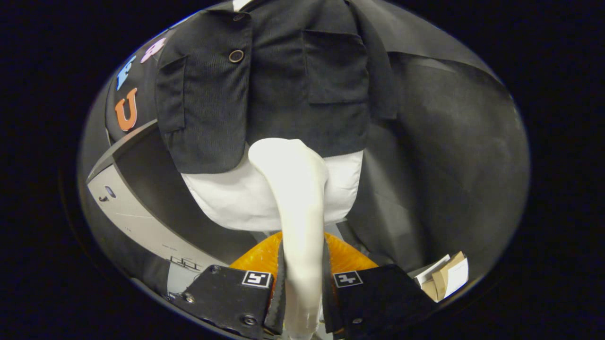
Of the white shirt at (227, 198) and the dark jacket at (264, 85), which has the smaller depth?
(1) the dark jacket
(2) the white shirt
(1) the dark jacket
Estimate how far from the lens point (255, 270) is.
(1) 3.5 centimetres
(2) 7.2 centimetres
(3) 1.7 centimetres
(2) 7.2 centimetres
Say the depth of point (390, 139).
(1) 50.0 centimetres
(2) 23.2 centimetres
(1) 50.0 centimetres
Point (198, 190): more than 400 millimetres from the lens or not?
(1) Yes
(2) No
(2) No
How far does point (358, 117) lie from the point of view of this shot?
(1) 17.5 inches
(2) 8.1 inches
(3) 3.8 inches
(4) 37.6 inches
(2) 8.1 inches
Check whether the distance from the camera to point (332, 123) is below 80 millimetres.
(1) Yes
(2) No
(2) No
